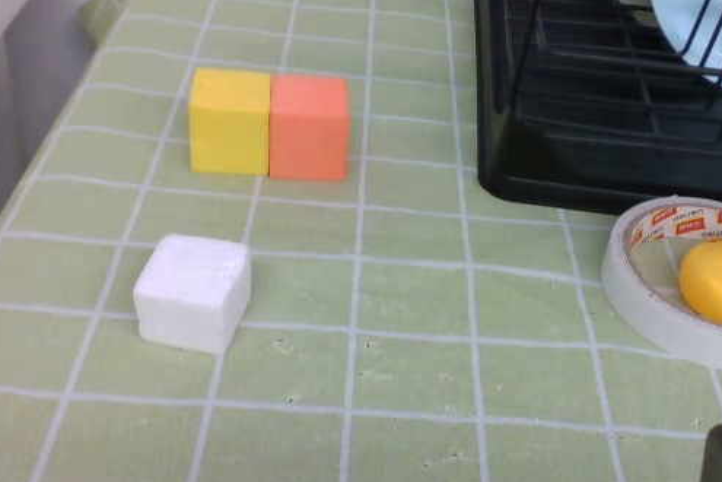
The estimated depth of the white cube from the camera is 334 millimetres.
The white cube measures 43 millimetres across.
